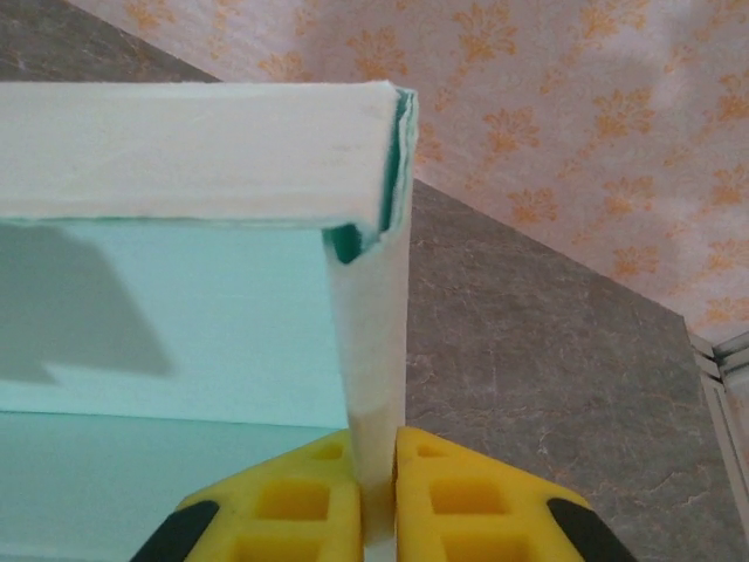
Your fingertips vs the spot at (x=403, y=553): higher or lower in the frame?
higher
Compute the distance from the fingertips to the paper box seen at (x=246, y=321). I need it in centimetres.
5.4
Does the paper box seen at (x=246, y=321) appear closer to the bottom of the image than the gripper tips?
no
